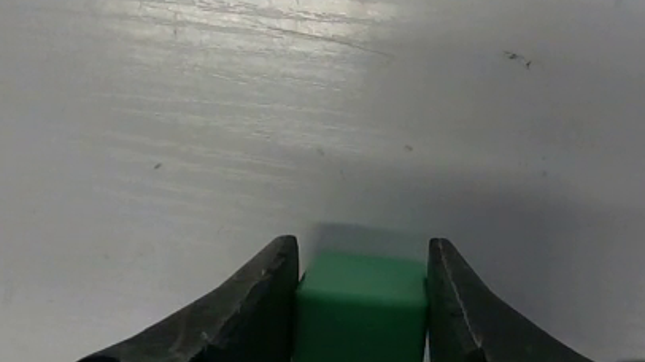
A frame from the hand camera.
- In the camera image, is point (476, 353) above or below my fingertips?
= below
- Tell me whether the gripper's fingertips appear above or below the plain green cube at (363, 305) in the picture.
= above
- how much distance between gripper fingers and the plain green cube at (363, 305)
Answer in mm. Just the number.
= 22
